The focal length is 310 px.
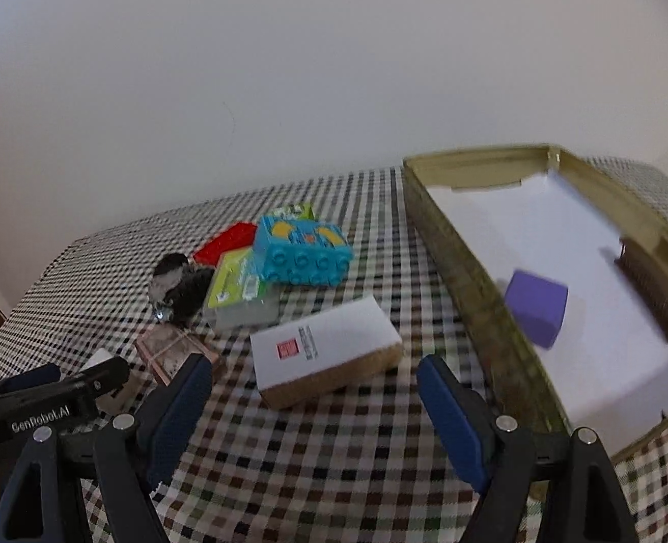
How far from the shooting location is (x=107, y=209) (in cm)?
53.7

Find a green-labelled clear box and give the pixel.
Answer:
(239,295)

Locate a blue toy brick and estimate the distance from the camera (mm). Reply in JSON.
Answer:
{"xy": [305, 251], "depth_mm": 215}

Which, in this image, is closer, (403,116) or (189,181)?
(403,116)

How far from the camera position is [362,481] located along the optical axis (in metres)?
0.125

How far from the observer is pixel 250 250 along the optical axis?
10.27 inches

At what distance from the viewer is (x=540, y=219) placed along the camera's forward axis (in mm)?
249

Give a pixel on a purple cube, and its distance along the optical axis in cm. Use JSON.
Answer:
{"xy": [536, 305], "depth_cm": 15.1}

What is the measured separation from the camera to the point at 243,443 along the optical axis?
5.85 inches

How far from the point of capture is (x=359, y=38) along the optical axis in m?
0.323

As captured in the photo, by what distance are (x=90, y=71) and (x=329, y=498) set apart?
675 millimetres

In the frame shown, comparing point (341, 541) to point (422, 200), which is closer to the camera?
point (341, 541)

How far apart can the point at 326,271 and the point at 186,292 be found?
0.369ft

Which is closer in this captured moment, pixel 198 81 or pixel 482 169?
pixel 482 169

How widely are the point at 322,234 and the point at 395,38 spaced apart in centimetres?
29.6

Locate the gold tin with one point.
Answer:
(473,269)

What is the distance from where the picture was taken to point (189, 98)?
0.393m

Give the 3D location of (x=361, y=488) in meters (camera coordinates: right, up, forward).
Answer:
(0.015, -0.101, 0.122)

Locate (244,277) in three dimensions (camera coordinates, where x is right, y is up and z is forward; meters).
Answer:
(-0.067, -0.005, 0.230)

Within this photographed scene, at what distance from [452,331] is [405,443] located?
8.0cm

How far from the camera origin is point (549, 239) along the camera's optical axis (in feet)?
0.741
